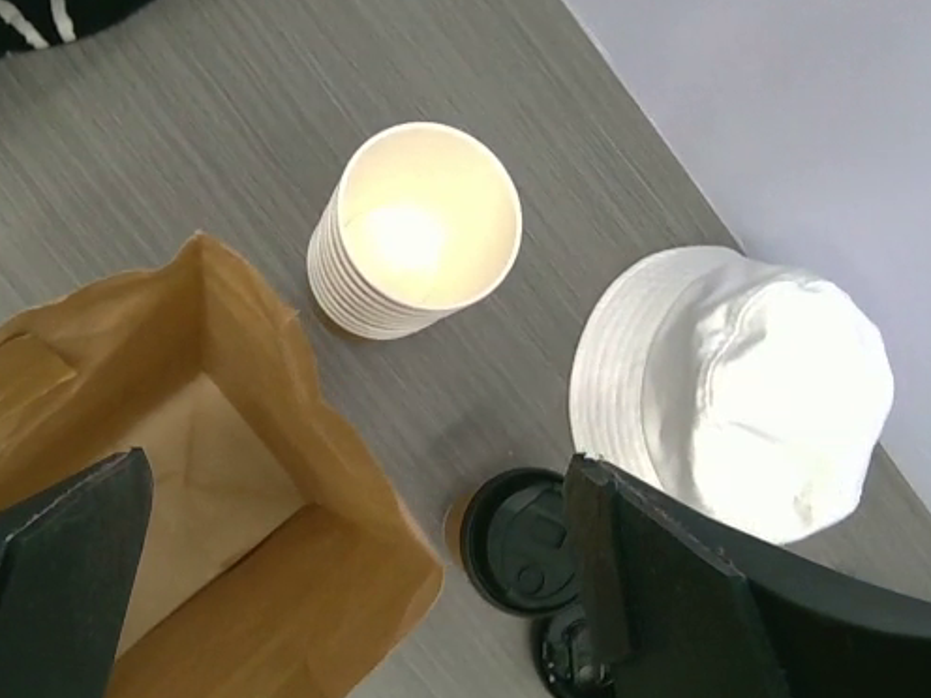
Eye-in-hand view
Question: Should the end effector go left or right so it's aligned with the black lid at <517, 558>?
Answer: right

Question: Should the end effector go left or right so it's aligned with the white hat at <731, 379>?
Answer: right

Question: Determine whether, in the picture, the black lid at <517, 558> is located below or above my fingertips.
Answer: The black lid at <517, 558> appears below the fingertips in the picture.

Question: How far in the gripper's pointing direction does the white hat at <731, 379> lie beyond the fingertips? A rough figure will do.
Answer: About 0.21 m along the axis.

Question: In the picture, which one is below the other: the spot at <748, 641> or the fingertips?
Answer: In the picture, the spot at <748, 641> is below the fingertips.

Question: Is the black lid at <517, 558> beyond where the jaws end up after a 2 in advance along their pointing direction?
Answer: yes

